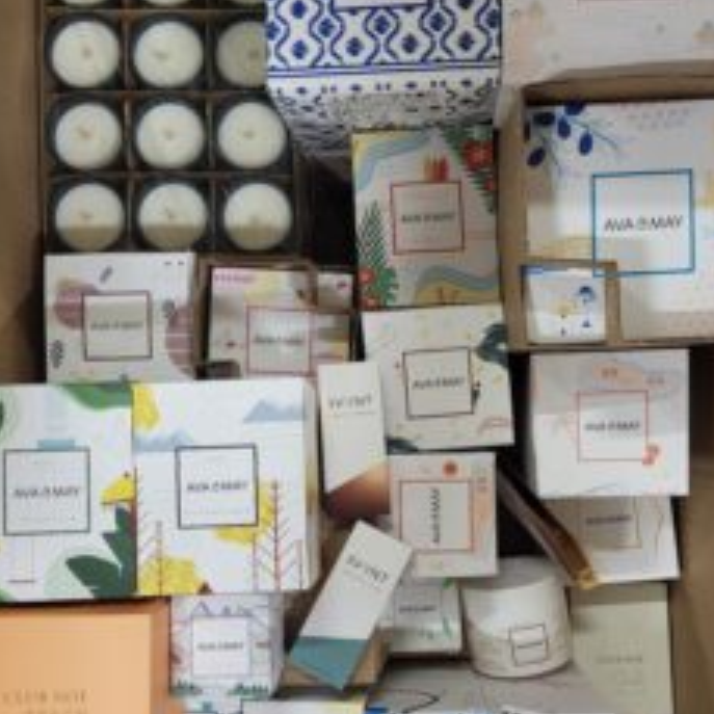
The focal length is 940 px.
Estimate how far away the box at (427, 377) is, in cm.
56.6
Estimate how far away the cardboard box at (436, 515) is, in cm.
52.8
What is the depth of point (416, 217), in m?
0.532
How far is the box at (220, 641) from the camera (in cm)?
51.1
